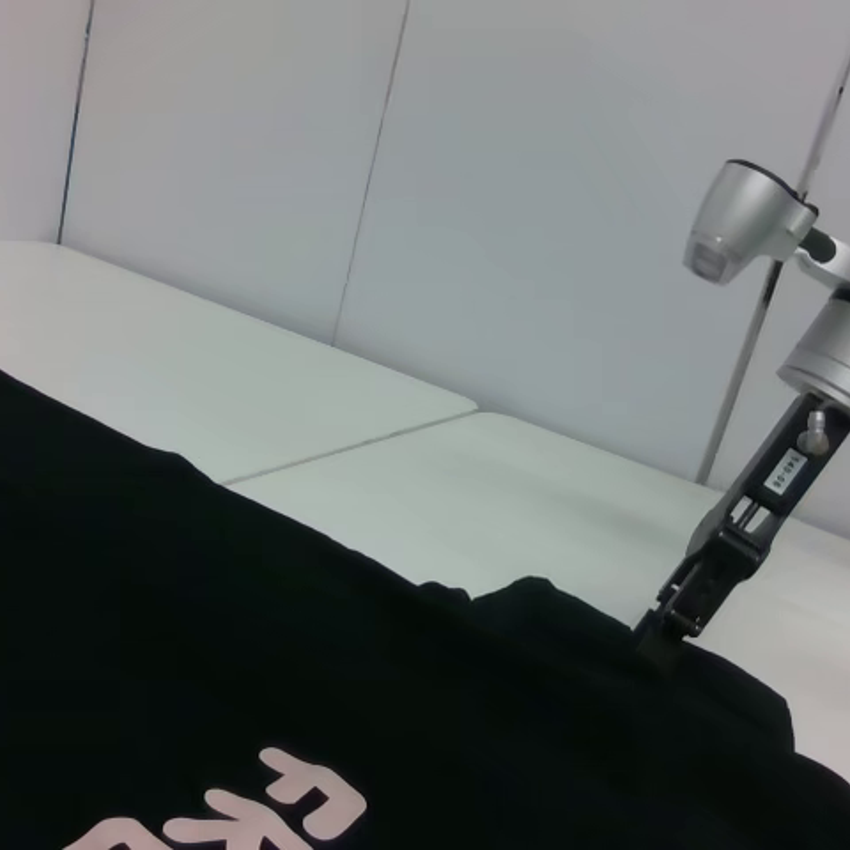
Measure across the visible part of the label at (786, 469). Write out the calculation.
Real size ≈ 2.2 cm
Opposite edges: (772, 489), (799, 452)
Apparent size = √((799 - 772)² + (489 - 452)²) = 46 px
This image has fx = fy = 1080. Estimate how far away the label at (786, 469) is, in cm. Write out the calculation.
Depth = focal length · real size / apparent size = 1080 · 2.2 / 46 = 51.7 cm
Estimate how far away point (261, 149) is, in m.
1.097
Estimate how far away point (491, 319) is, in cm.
100.2
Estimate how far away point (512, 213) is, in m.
0.975
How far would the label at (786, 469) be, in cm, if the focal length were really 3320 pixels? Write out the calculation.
Depth = focal length · real size / apparent size = 3320 · 2.2 / 46 = 158.8 cm
